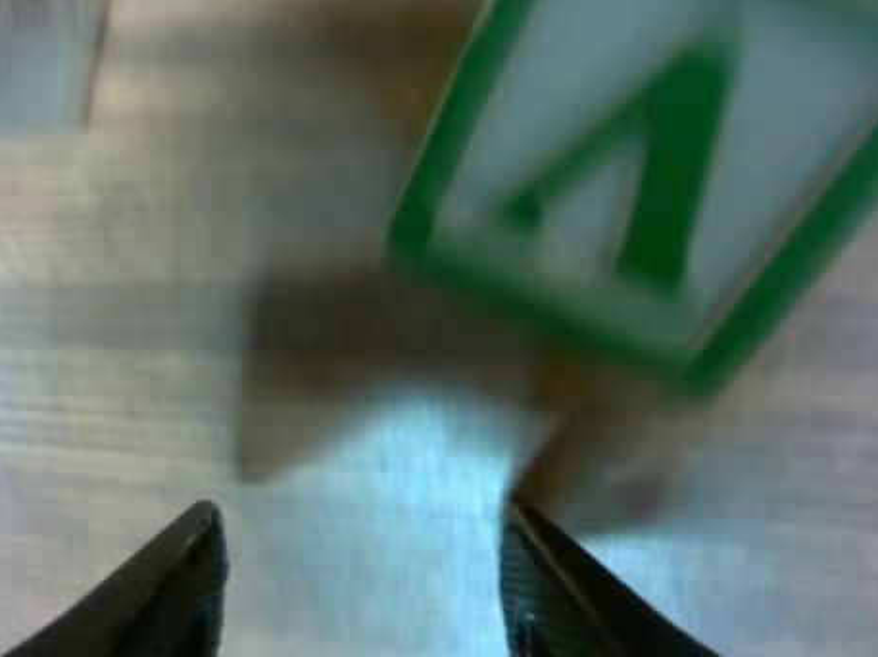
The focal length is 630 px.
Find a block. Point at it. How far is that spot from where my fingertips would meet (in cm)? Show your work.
Where the fingertips would meet: pixel (358, 538), depth ~ 9.5 cm
Block: pixel (692, 112), depth ~ 6.7 cm
Forward = object depth - fingertip depth = 6.7 - 9.5 = -2.8 cm
Right of the fingertips ~ 3.6 cm
Down from the fingertips ~ -5.6 cm
Distance = sqrt(forward**2 + right**2 + down**2) = sqrt((-2.8)**2 + 3.6**2 + (-5.6)**2) = 7.2 cm
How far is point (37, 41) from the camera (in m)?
0.073
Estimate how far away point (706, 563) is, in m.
0.090
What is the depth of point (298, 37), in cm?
7.3
